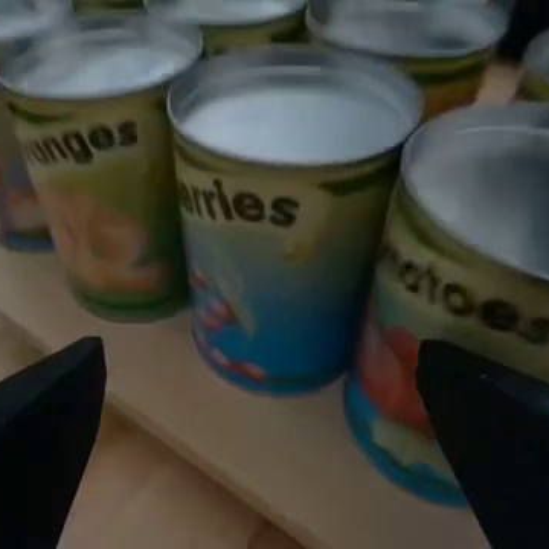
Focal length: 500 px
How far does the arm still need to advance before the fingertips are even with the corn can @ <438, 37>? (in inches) about 3.9 inches
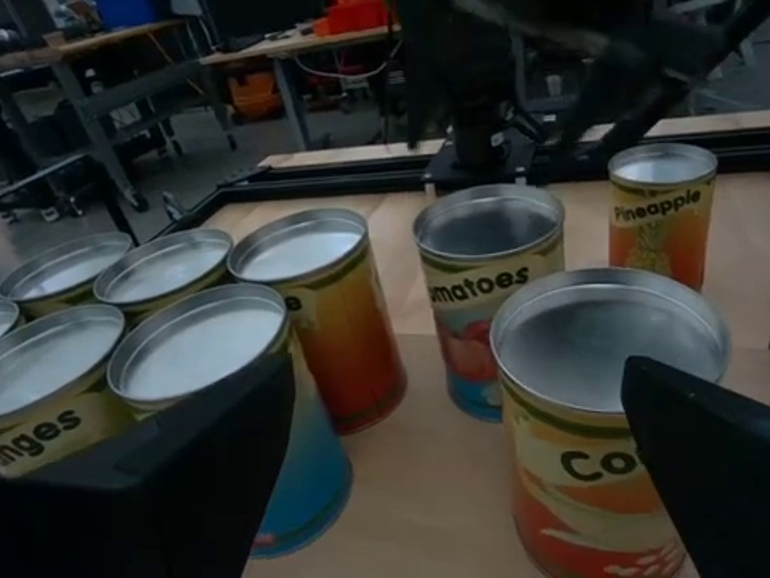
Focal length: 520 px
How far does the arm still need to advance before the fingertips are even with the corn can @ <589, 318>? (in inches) about 2.4 inches
